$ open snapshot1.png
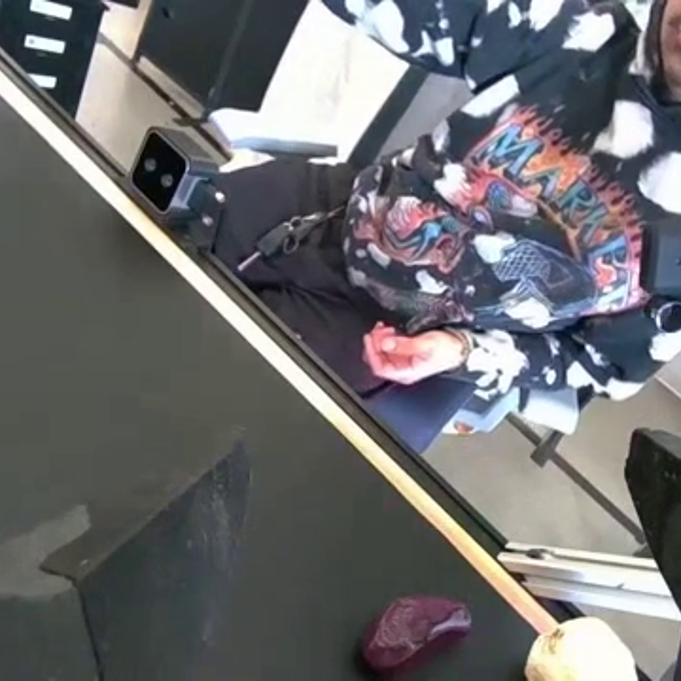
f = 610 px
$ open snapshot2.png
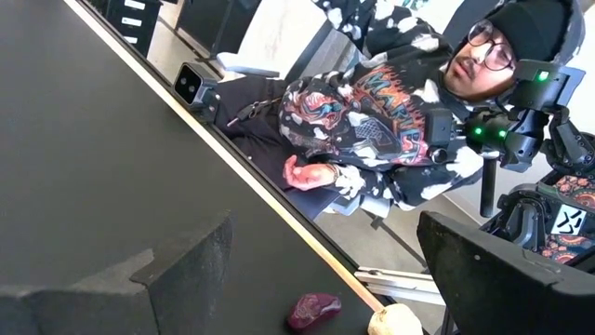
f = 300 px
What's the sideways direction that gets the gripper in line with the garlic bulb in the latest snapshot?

Right.

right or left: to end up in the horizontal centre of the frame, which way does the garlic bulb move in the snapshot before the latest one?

Left.

